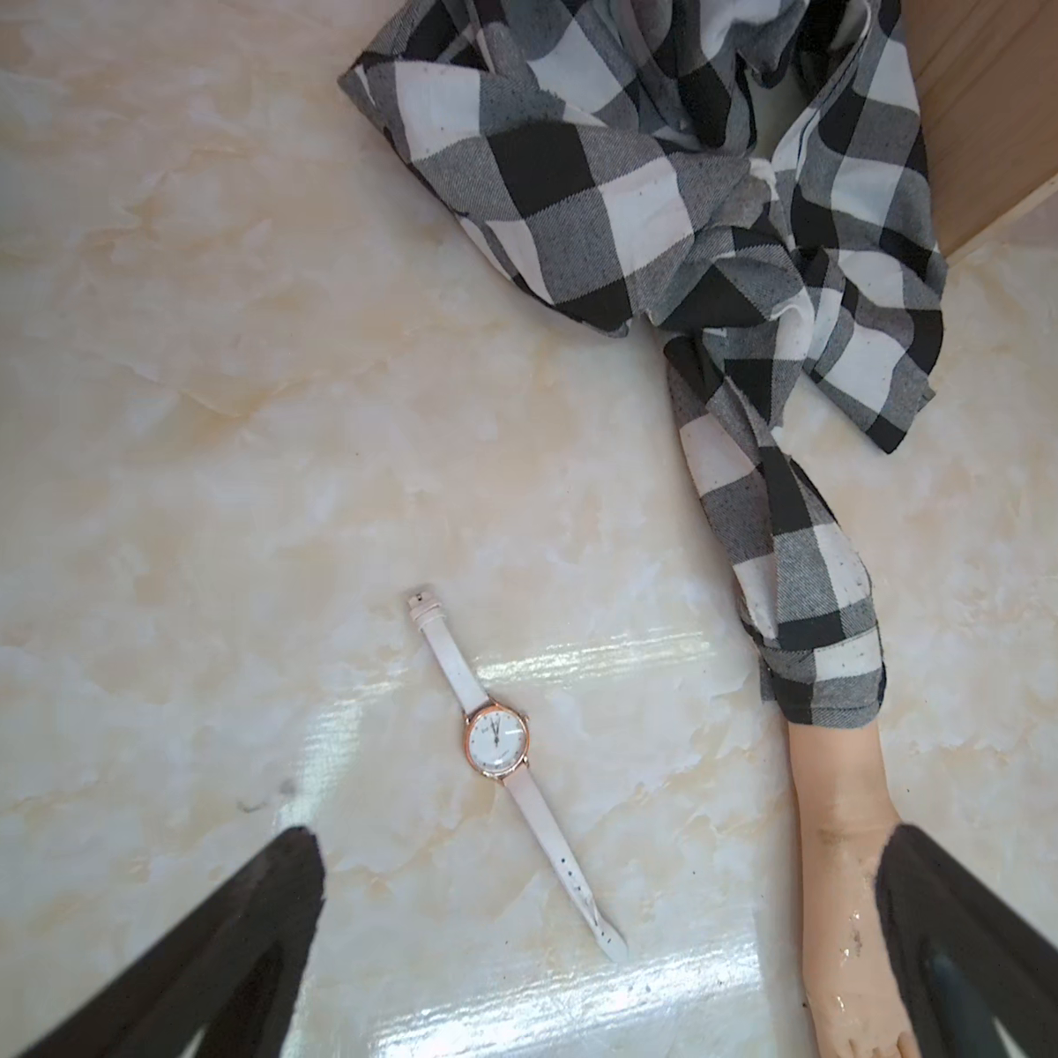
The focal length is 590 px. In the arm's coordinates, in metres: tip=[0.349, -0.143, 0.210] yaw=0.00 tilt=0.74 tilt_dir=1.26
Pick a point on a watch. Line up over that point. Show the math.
Watch: at (495, 729)
Going straight down, the gripper lands at: (499, 731)
Offset right in the picture ≈ -0.002 m
Offset up in the picture ≈ 0.001 m
Picture right, in the arm's axes = (cos(yaw), sin(yaw)) = (cos(0.00), sin(0.00)) = (1.000, 0.000)
Picture up, in the arm's axes = (-sin(yaw), cos(yaw)) = (0.000, 1.000)
Move = offset right × picture right + offset up × picture up = -0.002 × (1.000, 0.000) + 0.001 × (0.000, 1.000) = (-0.002, 0.001) m
Goal = tip + move = (0.349, -0.143) + (-0.002, 0.001) = (0.347, -0.142) m
Length of the move = √((-0.002)² + 0.001²) = 0.002 m
Already lined up (within 0.02 m)? 0.002 < 0.02, so yes
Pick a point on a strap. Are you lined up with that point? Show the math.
Strap: at (519, 780)
Going straight down, the gripper lands at: (499, 731)
Offset right in the picture ≈ 0.010 m
Offset up in the picture ≈ -0.021 m
Picture right, in the arm's axes = (cos(yaw), sin(yaw)) = (cos(0.00), sin(0.00)) = (1.000, 0.000)
Picture up, in the arm's axes = (-sin(yaw), cos(yaw)) = (0.000, 1.000)
Move = offset right × picture right + offset up × picture up = 0.010 × (1.000, 0.000) + (-0.021) × (0.000, 1.000) = (0.010, -0.021) m
Goal = tip + move = (0.349, -0.143) + (0.010, -0.021) = (0.359, -0.164) m
Length of the move = √(0.010² + (-0.021)²) = 0.023 m
Lined up (within 0.02 m)? 0.023 ≥ 0.02, so no
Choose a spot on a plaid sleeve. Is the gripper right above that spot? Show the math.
Plaid sleeve: at (566, 115)
Going straight down, the gripper lands at: (499, 731)
Offset right in the picture ≈ 0.014 m
Offset up in the picture ≈ 0.257 m
Picture right, in the arm's axes = (cos(yaw), sin(yaw)) = (cos(0.00), sin(0.00)) = (1.000, 0.000)
Picture up, in the arm's axes = (-sin(yaw), cos(yaw)) = (0.000, 1.000)
Move = offset right × picture right + offset up × picture up = 0.014 × (1.000, 0.000) + 0.257 × (0.000, 1.000) = (0.014, 0.257) m
Goal = tip + move = (0.349, -0.143) + (0.014, 0.257) = (0.363, 0.114) m
Length of the move = √(0.014² + 0.257²) = 0.257 m
Lined up (within 0.02 m)? 0.257 ≥ 0.02, so no
